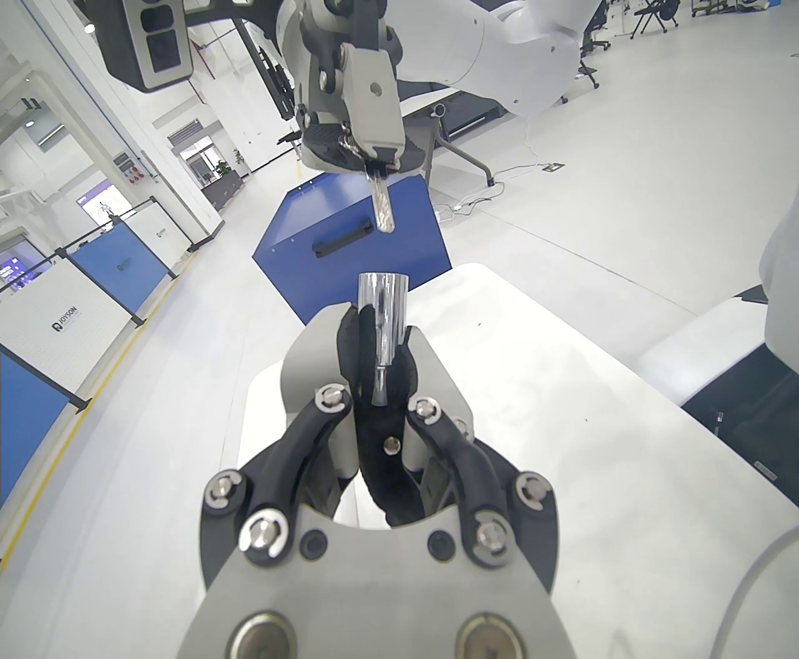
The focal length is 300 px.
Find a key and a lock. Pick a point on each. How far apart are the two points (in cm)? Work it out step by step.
Key: pixel (381, 208), depth: about 13.0 cm
Lock: pixel (381, 311), depth: about 11.2 cm
Gap across the image: about 4.7 cm
Depth gap = 13.0 - 11.2 = 1.8 cm
Distance = sqrt(gap across the image^2 + depth gap^2) = sqrt(4.7^2 + 1.8^2) = 5.0 cm
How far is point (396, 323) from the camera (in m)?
0.112
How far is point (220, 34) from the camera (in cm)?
471.3
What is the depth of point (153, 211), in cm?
495.7
